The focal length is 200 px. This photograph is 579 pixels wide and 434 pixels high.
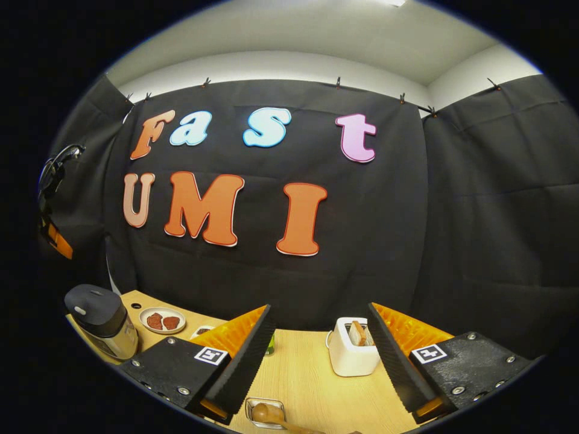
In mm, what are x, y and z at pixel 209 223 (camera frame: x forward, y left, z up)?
(725, 320, -26)

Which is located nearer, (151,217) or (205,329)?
(205,329)

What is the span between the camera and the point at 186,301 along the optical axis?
28.23 inches

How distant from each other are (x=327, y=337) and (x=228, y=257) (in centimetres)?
51.2

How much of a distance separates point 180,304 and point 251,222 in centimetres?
58.0

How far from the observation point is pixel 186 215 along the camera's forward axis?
0.722 metres

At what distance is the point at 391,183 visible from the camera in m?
0.737

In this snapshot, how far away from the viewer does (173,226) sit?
71.7 cm

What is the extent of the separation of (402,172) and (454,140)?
1.346ft

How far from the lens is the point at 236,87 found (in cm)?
79.0

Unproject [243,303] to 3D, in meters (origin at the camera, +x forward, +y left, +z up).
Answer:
(0.709, 0.199, -0.397)

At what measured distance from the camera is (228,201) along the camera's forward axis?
0.728 m

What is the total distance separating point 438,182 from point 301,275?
32.12 inches

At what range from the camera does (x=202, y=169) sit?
734 millimetres

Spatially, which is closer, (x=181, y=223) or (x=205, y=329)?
(x=205, y=329)

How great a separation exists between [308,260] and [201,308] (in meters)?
0.555

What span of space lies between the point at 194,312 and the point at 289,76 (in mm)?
1634

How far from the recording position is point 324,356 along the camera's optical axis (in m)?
0.461

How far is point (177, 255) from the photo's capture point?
0.726 meters

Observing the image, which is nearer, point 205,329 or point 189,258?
point 205,329

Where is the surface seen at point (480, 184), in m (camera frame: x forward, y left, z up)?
(0.484, -0.768, 0.162)
